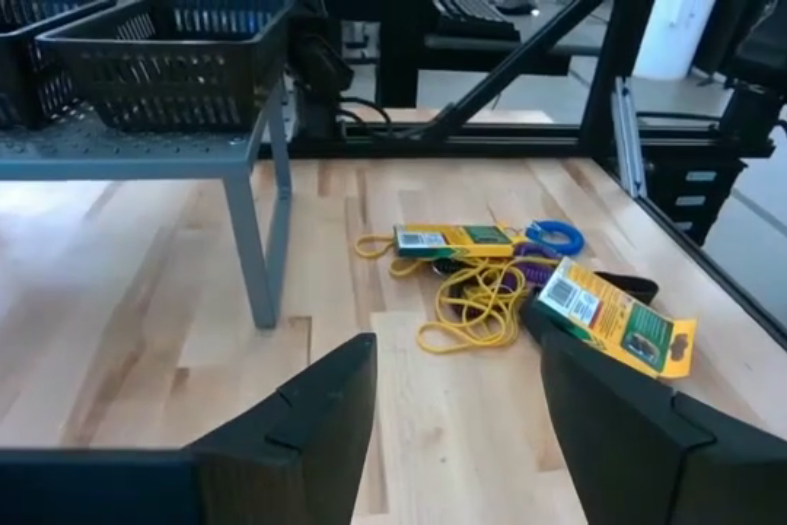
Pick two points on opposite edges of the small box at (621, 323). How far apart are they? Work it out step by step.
Physical size: about 11.0 cm
Edge pixels: (545, 286), (691, 357)
Size in the image = sqrt((691 - 545)^2 + (357 - 286)^2) = 162 px
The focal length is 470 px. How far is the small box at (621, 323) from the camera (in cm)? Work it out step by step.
Depth = focal length * physical size / size in the image = 470 * 11.0 / 162 = 31.9 cm
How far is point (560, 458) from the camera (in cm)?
27.7
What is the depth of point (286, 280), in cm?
38.8
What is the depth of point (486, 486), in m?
0.261
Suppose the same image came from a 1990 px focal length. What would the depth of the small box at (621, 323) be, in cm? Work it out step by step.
Depth = focal length * physical size / size in the image = 1990 * 11.0 / 162 = 135.1 cm
